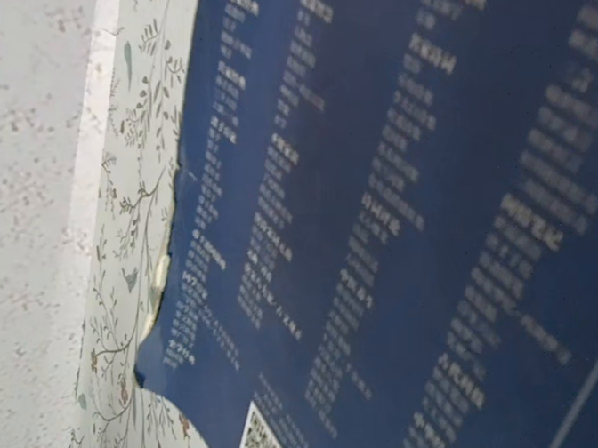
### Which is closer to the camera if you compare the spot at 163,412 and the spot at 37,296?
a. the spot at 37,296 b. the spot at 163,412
b

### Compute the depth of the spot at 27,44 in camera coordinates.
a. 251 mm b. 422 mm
b

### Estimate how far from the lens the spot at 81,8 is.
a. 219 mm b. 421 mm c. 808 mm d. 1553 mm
b

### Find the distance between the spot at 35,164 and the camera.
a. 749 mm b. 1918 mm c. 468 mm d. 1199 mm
c

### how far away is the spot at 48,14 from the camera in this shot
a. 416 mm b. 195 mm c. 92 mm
a

